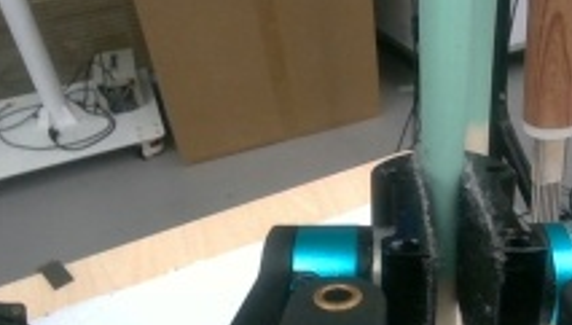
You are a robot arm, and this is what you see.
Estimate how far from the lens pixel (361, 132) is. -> 2.04 meters
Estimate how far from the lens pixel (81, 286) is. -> 0.64 meters
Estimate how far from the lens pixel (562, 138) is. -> 0.17 meters
